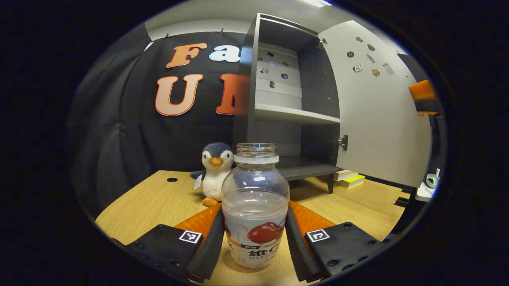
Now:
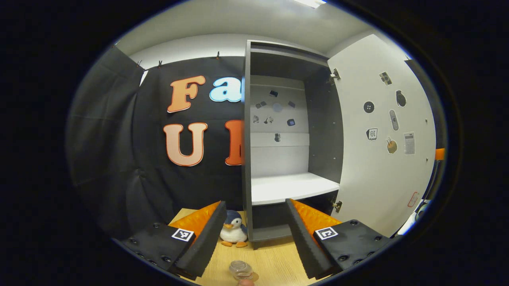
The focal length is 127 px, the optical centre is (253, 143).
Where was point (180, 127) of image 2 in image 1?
[175, 78]
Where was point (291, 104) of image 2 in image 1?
[285, 64]
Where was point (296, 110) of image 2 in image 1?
[289, 68]
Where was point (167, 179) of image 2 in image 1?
[148, 135]
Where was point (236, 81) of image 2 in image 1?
[235, 48]
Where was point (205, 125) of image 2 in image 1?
[201, 76]
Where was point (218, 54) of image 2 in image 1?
[222, 30]
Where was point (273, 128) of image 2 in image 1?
[269, 77]
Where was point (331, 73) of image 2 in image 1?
[320, 40]
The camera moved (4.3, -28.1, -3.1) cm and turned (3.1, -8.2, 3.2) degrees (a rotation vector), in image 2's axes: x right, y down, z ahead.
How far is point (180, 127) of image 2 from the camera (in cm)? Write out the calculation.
Same point in image 1: (175, 78)
Lens distortion: too large to triangulate
Depth ≈ 70.3 cm
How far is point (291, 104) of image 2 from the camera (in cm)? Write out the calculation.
Same point in image 1: (285, 64)
Lens distortion: too large to triangulate
Depth ≈ 63.0 cm
